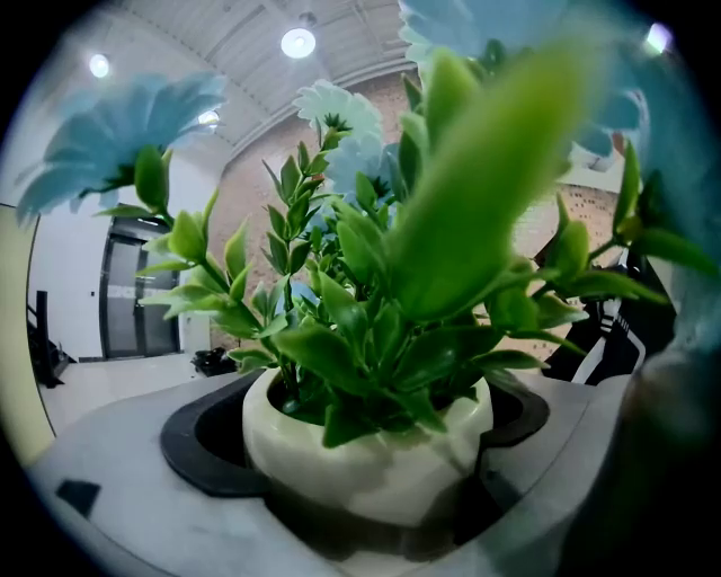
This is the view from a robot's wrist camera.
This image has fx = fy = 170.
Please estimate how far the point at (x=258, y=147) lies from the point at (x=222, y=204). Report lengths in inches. 64.5 inches.
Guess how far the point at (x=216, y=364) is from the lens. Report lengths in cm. 223.0 centimeters.
